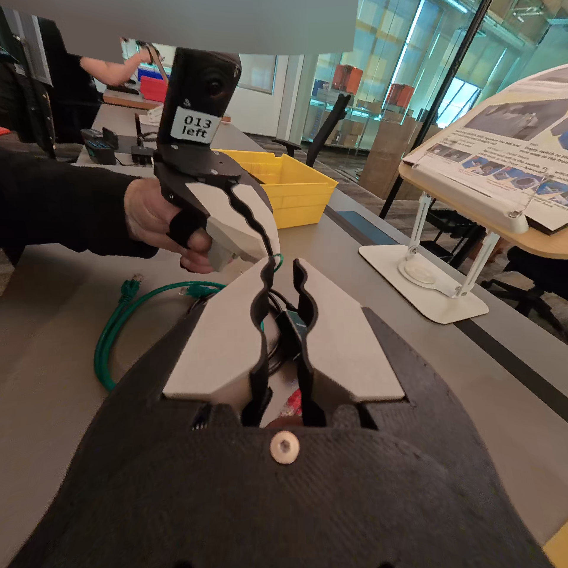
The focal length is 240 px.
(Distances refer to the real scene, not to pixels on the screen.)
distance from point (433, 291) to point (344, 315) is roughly 43.8 cm
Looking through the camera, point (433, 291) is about 44.6 cm away.
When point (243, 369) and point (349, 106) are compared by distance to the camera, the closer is point (243, 369).
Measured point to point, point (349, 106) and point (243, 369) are 617.5 cm apart.
